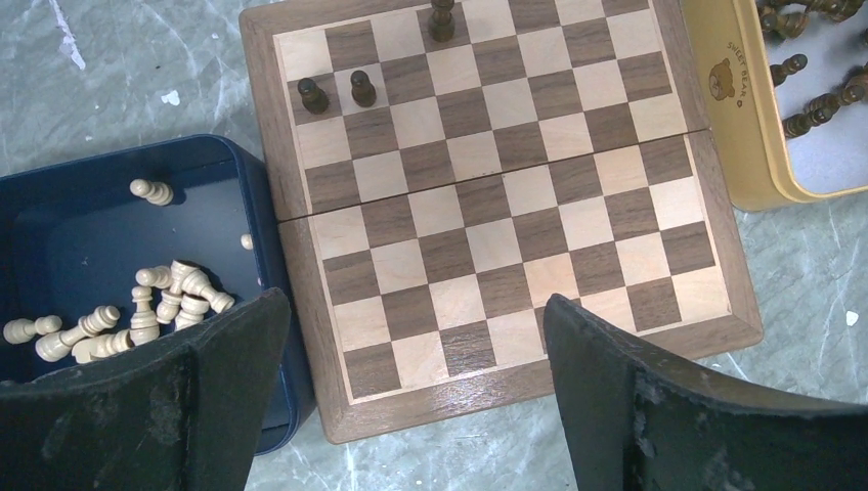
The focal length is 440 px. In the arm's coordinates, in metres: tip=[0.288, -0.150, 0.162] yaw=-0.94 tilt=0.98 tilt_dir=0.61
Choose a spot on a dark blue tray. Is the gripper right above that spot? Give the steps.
Dark blue tray: pixel (85, 234)
Going straight down, the gripper lands at: (418, 295)
Error right in the image ≈ -0.229 m
Error up in the image ≈ 0.039 m
Image right, in the arm's axes = (cos(yaw), sin(yaw)) = (cos(-0.94), sin(-0.94)) = (0.590, -0.808)
Image up, in the arm's axes = (-sin(yaw), cos(yaw)) = (0.808, 0.590)
Move = error right × image right + error up × image up = -0.229 × (0.590, -0.808) + 0.039 × (0.808, 0.590) = (-0.104, 0.208) m
New position = tip + move = (0.288, -0.150) + (-0.104, 0.208) = (0.184, 0.058) m
Distance to move = √((-0.104)² + 0.208²) = 0.233 m
Lined up (within 0.02 m)? 0.233 ≥ 0.02, so no
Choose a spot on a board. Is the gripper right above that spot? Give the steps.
Board: pixel (516, 184)
Going straight down, the gripper lands at: (418, 295)
Error right in the image ≈ 0.062 m
Error up in the image ≈ 0.071 m
Image right, in the arm's axes = (cos(yaw), sin(yaw)) = (cos(-0.94), sin(-0.94)) = (0.590, -0.808)
Image up, in the arm's axes = (-sin(yaw), cos(yaw)) = (0.808, 0.590)
Move = error right × image right + error up × image up = 0.062 × (0.590, -0.808) + 0.071 × (0.808, 0.590) = (0.094, -0.008) m
New position = tip + move = (0.288, -0.150) + (0.094, -0.008) = (0.382, -0.158) m
Distance to move = √(0.094² + (-0.008)²) = 0.094 m
Lined up (within 0.02 m)? 0.094 ≥ 0.02, so no
